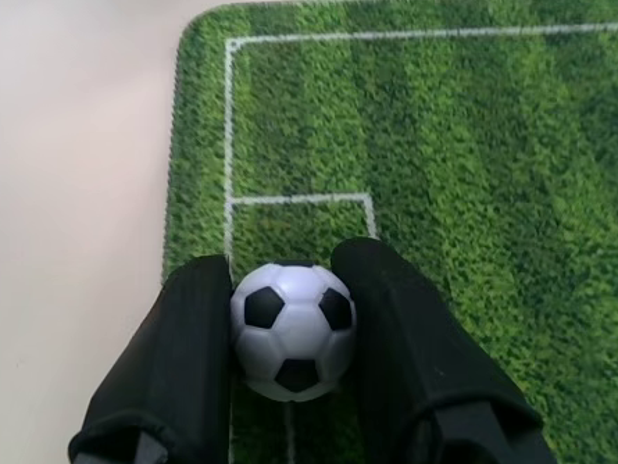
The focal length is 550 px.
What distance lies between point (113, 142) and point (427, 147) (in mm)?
71

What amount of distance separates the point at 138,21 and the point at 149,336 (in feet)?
0.337

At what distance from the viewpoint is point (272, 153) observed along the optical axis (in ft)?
0.395

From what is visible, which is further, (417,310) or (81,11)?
(81,11)

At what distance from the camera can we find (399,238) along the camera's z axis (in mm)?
113

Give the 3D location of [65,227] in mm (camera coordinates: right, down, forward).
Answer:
(-51, -1, 112)

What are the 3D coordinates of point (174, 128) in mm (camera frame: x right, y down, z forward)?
(-30, -23, 122)

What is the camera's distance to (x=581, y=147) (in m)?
0.126

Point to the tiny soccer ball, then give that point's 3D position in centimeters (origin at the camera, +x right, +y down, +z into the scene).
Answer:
[293,328], at (-0.2, 1.4, 7.8)

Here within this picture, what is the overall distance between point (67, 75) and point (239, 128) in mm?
48

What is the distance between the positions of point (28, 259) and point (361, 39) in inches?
3.68

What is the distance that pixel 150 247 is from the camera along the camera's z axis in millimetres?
110

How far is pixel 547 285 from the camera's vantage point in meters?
0.109

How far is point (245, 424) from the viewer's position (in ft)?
0.303

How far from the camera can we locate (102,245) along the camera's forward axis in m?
0.110

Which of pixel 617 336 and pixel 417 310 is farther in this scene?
pixel 617 336

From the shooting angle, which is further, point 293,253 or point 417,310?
point 293,253

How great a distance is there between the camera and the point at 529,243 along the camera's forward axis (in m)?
0.114
